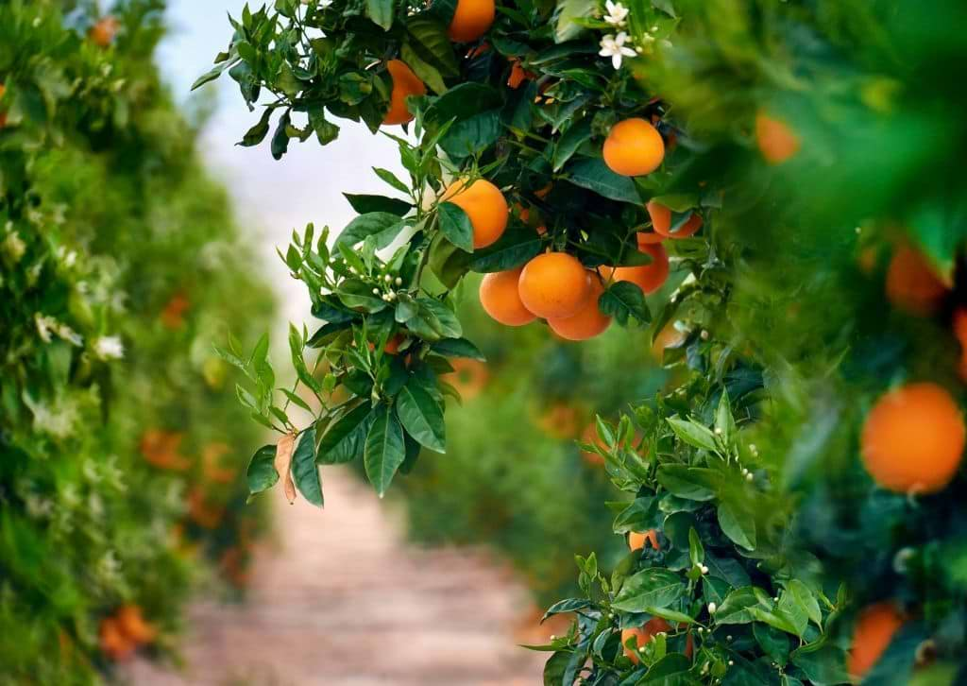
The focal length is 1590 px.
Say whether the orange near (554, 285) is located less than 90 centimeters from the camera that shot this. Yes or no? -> no
